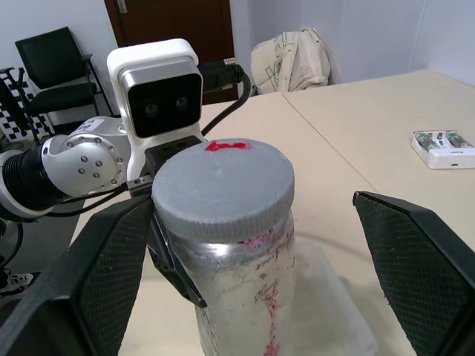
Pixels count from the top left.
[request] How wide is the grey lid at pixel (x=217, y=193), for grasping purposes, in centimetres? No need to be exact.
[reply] 5 centimetres.
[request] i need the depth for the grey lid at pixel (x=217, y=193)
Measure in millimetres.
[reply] 92 millimetres.
